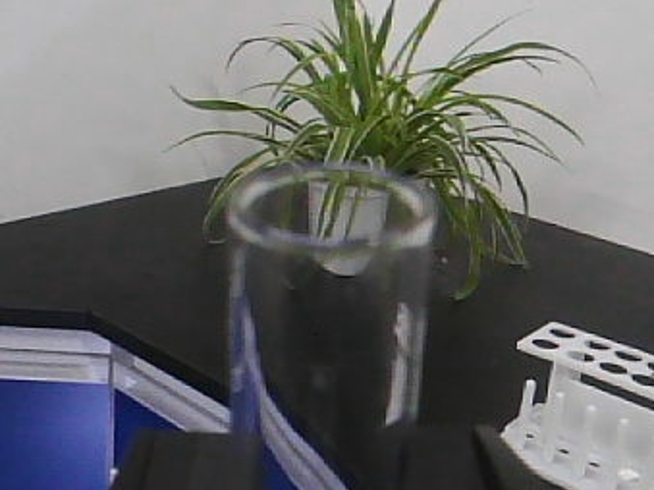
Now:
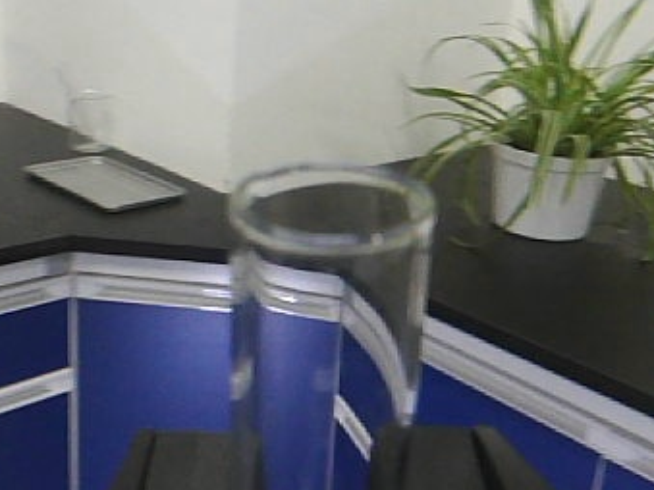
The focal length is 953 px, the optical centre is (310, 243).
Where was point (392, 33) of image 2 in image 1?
[192, 34]
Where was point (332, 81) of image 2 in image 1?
[117, 91]
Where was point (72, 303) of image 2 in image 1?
out of view
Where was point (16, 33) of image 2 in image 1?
out of view
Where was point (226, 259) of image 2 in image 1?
out of view
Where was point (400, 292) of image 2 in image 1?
moved
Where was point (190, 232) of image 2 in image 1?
out of view
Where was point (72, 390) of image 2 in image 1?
out of view
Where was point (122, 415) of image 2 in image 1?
out of view
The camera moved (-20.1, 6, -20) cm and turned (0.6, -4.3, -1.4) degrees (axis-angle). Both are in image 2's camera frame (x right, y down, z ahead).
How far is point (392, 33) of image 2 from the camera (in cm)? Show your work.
In image 1: (192, 34)
Lens distortion: small
Without the rotation = (192, 34) rotated by (-0.6, 4.3, 1.4) degrees = (269, 44)
Shift in x = 269 - 392 = -123 px
Pixels from centre = 269 - 310 = -41 px
Depth = (focal length * move right - pixels from centre * move ahead) / shift = (953 * (-20.1) - (-41) * (-20)) / (-123) = (-19155.3 - 820) / (-123) = -19975.3 / (-123) = 162.4 cm
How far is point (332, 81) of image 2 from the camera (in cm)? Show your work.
In image 1: (117, 91)
Lens distortion: small
Without the rotation = (117, 91) rotated by (-0.6, 4.3, 1.4) degrees = (194, 99)
Shift in x = 194 - 332 = -138 px
Pixels from centre = 194 - 310 = -116 px
Depth = (focal length * move right - pixels from centre * move ahead) / shift = (953 * (-20.1) - (-116) * (-20)) / (-138) = (-19155.3 - 2320) / (-138) = -21475.3 / (-138) = 155.6 cm
